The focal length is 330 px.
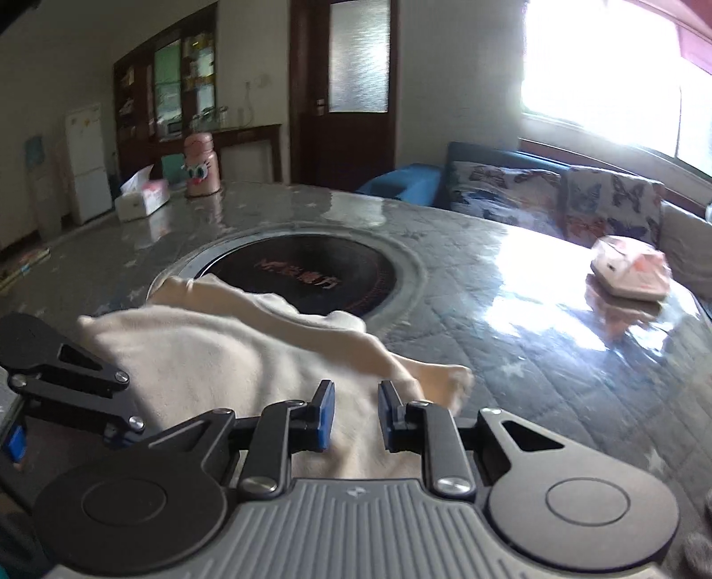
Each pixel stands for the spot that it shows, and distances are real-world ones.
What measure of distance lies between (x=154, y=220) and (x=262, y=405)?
558 mm

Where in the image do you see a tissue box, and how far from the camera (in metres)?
(143, 198), 0.556 metres

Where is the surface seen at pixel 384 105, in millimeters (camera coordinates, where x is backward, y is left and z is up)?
(-2113, -211, 1498)

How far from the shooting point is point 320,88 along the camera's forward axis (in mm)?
2185

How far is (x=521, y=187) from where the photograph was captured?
1501 mm

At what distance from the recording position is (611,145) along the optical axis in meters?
1.648

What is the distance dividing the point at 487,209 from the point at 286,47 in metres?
1.914

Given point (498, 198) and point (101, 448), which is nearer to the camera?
point (101, 448)

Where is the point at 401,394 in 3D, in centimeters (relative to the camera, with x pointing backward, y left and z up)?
(-18.7, -2.6, -5.0)

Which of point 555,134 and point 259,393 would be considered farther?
point 555,134

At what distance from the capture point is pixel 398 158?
6.474 ft

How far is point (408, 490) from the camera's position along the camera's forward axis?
5.4 cm

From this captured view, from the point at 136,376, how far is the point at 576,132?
269.7 centimetres

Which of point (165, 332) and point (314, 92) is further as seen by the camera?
point (314, 92)

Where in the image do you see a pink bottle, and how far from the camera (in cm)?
(201,165), 65.3 cm

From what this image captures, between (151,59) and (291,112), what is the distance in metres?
2.559

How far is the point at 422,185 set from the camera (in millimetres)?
1427

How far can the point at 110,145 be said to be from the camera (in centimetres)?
301.9

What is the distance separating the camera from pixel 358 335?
0.223 meters

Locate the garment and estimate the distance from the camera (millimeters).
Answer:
[223,352], 210 millimeters
